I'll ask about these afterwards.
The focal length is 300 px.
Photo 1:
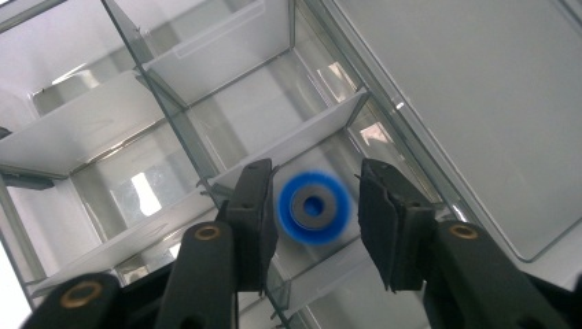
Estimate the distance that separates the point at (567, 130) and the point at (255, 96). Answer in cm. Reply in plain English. 14.8 cm
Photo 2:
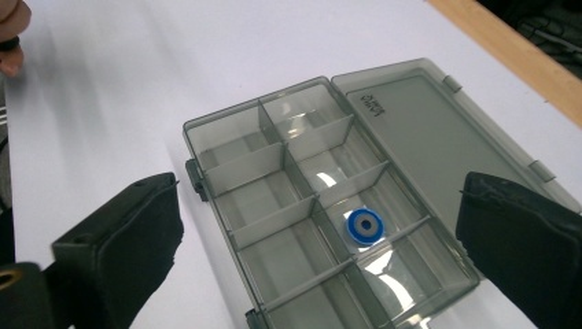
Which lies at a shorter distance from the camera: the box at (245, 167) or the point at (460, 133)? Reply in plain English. Going with the box at (245, 167).
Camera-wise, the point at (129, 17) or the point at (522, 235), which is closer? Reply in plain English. The point at (522, 235).
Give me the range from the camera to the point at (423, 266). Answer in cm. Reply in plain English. About 22.6 cm.
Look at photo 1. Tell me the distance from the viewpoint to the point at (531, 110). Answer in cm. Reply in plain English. Roughly 14.0 cm.
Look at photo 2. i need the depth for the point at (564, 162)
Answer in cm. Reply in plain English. Roughly 28.6 cm from the viewpoint.
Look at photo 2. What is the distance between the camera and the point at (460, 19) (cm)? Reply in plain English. Maybe 40.3 cm.
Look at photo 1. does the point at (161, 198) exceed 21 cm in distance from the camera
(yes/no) no
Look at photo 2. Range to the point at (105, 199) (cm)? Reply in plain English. It's about 23.9 cm away.
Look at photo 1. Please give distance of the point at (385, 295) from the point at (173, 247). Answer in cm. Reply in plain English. The distance is about 9.7 cm.
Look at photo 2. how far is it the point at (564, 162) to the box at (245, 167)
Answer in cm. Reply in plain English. ~30.5 cm
